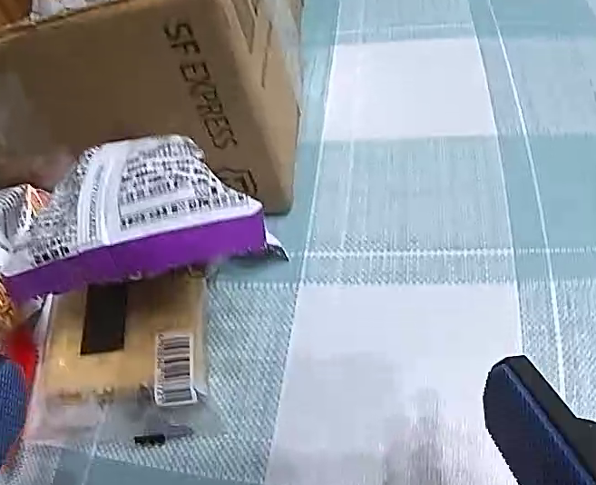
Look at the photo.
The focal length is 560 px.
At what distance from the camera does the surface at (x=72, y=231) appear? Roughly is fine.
Approx. 15 centimetres.
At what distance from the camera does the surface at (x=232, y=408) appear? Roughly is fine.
Approx. 18 centimetres.
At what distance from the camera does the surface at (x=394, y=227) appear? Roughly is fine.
Approx. 21 centimetres.
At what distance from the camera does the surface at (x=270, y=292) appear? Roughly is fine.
Approx. 20 centimetres.
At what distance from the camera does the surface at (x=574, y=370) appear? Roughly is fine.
Approx. 16 centimetres.
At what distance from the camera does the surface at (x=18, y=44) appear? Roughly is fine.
Approx. 16 centimetres.
